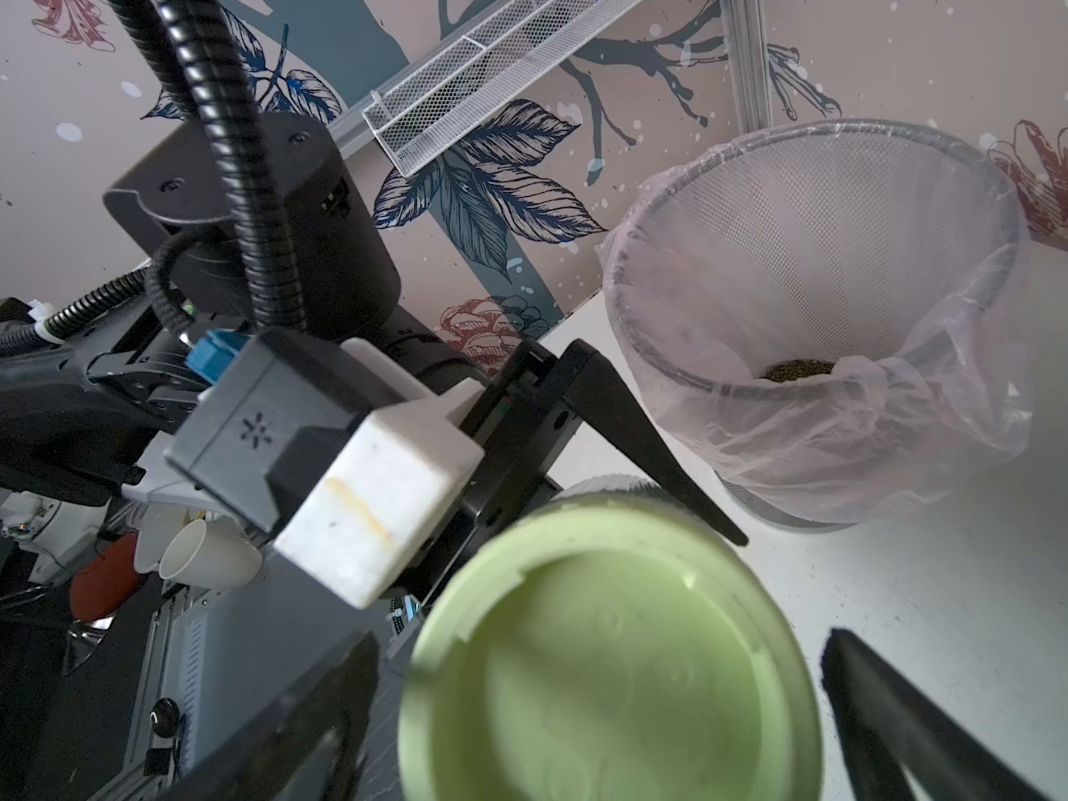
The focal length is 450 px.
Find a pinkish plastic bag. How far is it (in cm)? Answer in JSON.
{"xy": [819, 241], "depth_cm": 39.6}
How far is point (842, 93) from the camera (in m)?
0.649
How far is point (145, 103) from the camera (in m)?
0.452
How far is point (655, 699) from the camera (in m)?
0.088
